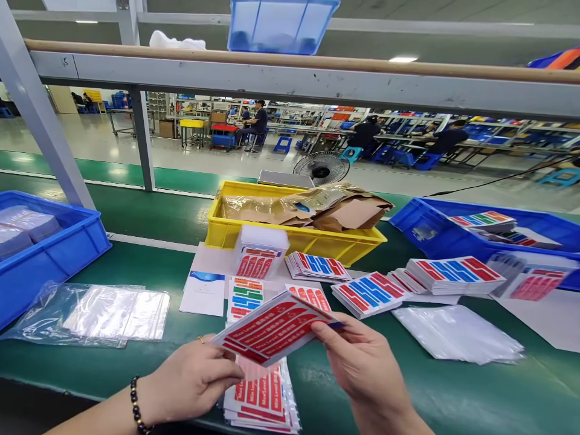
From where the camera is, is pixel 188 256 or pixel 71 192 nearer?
pixel 71 192

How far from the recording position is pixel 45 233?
32.0 centimetres

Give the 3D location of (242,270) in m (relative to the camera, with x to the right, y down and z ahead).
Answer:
(-0.118, 0.188, 0.506)

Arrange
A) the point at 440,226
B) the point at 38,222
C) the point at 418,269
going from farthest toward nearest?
1. the point at 440,226
2. the point at 418,269
3. the point at 38,222

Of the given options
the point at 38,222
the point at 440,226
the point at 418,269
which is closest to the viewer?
the point at 38,222

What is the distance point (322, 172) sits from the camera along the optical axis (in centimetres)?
149.8

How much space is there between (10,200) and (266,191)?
853 mm

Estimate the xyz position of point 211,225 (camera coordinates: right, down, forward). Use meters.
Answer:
(-0.209, 0.032, 0.516)

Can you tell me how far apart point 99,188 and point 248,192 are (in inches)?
35.10

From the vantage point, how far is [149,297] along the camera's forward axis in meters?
0.356

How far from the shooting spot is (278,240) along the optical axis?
0.507 m

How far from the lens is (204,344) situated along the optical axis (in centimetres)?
23.5

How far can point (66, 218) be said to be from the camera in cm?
33.9

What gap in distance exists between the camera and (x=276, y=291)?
52.5cm

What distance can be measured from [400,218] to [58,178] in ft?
4.221

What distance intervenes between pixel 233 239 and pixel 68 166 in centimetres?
49.1

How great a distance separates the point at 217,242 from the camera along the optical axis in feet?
1.875

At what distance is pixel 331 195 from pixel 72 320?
0.793 m

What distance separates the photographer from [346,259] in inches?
28.44

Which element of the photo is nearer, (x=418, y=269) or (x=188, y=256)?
(x=188, y=256)

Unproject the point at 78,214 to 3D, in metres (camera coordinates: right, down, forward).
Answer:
(-0.533, -0.010, 0.338)

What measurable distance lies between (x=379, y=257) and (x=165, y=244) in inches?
41.99
